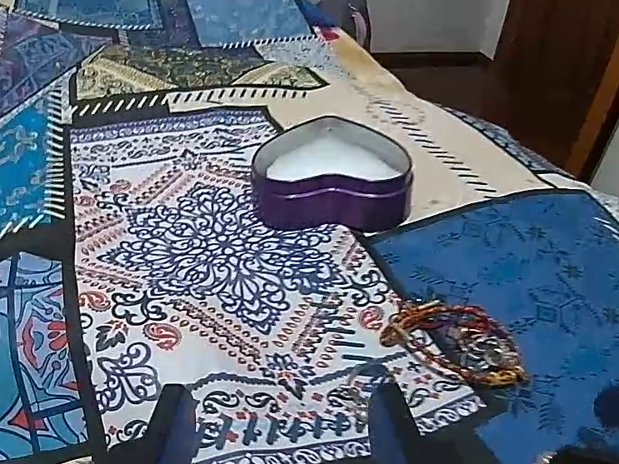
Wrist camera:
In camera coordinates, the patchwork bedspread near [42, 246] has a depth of 26.5 centimetres.
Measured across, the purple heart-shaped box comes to 10.0 centimetres.
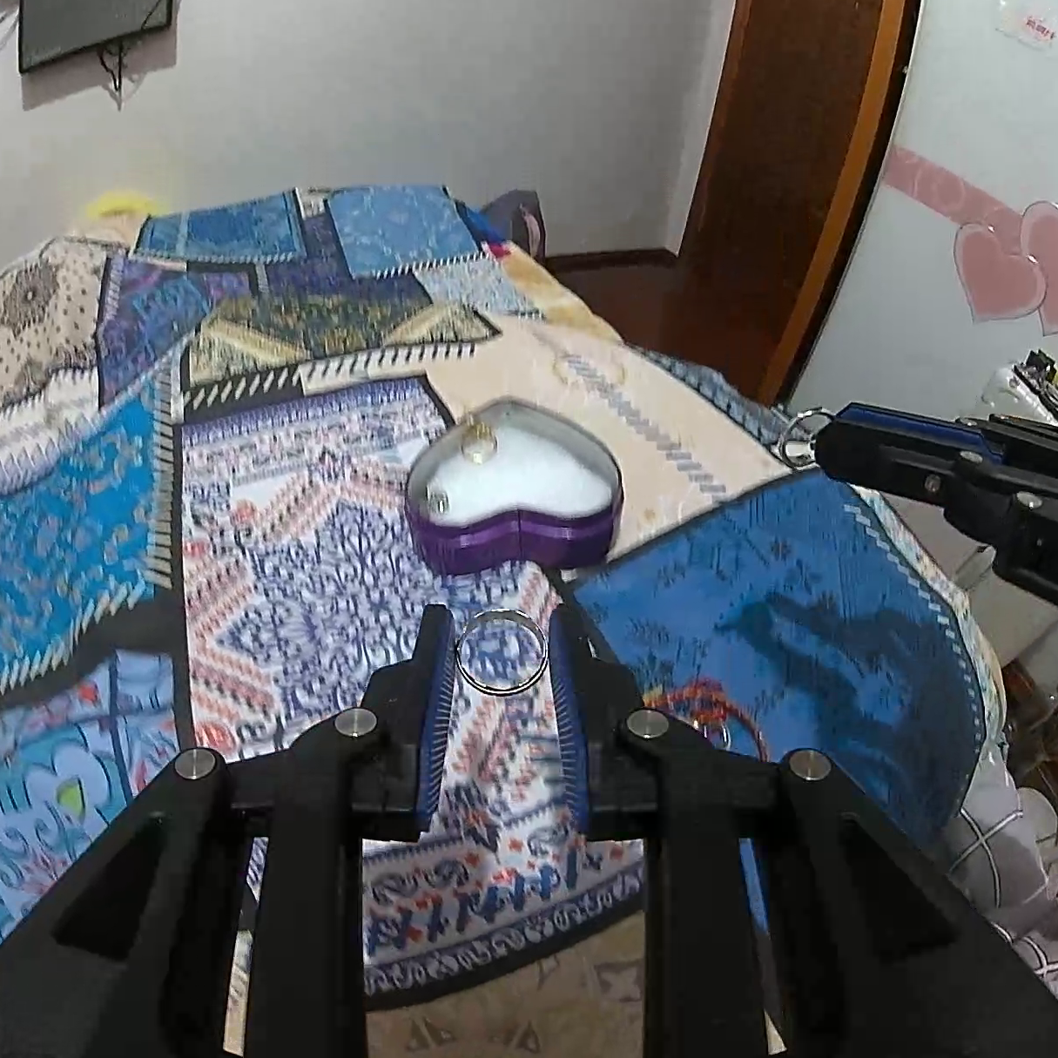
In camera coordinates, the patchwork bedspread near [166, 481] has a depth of 26.7 centimetres.
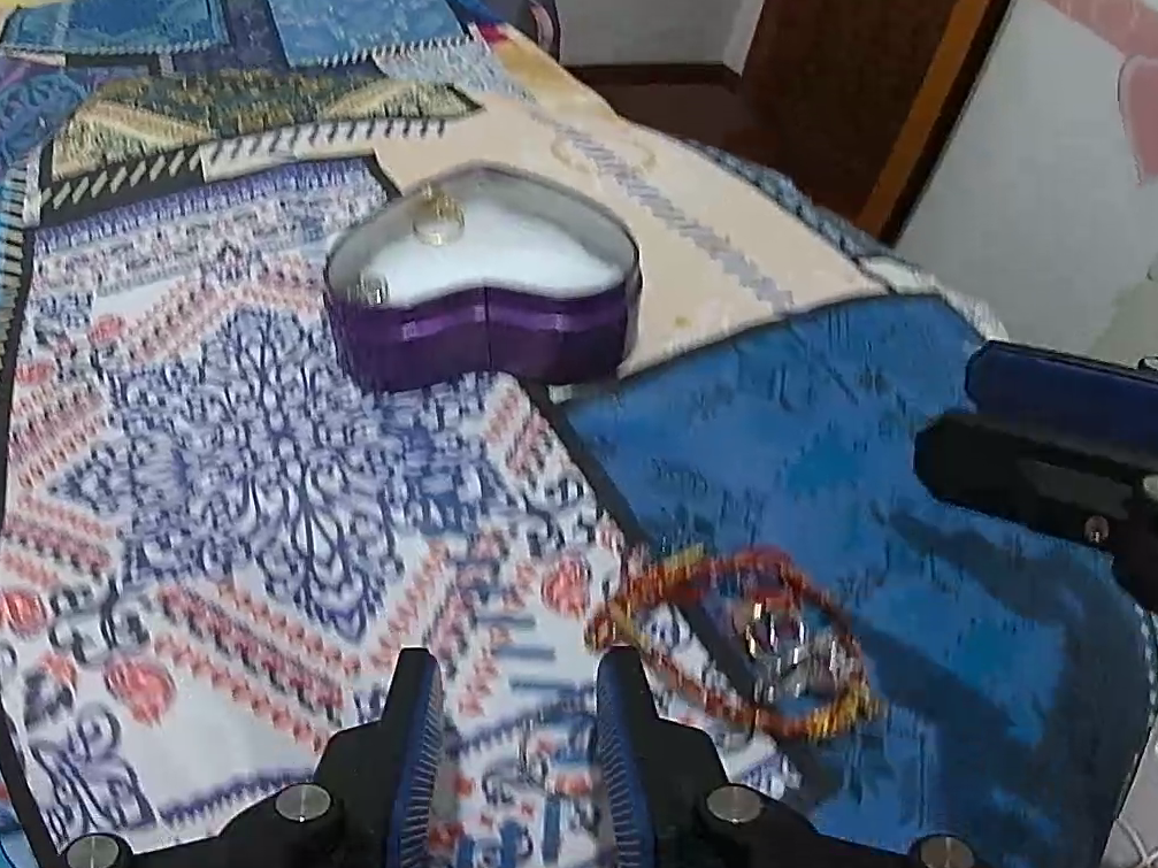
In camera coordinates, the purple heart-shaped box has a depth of 20.2 centimetres.
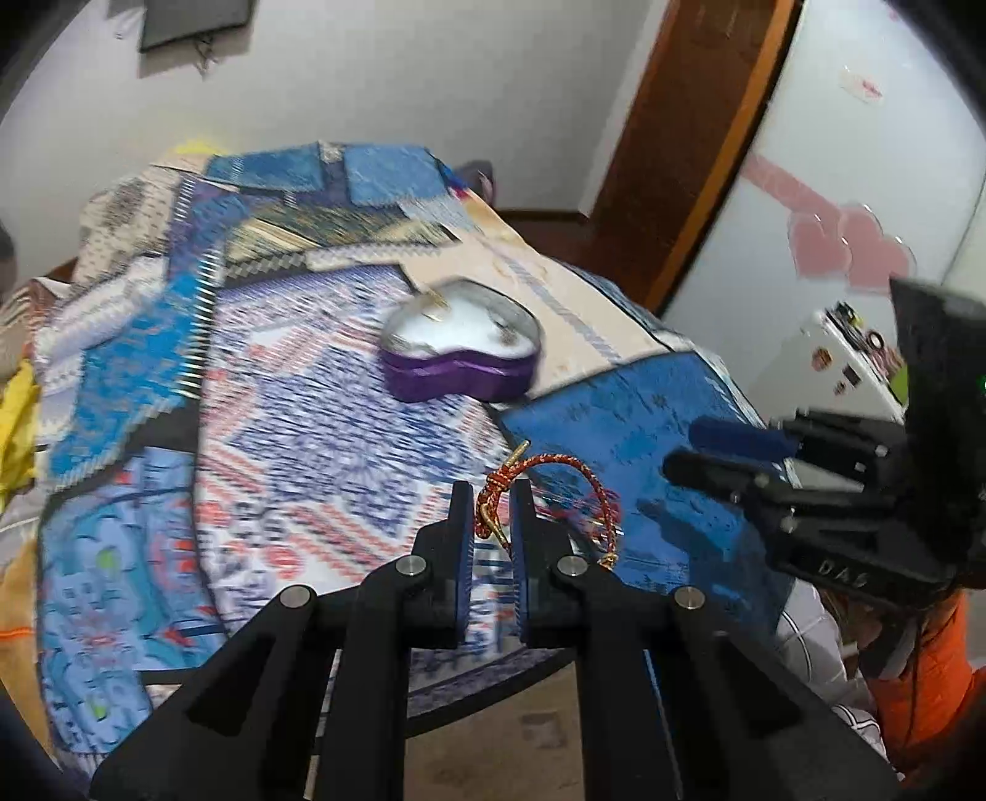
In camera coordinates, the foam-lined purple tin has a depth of 21.0 centimetres.
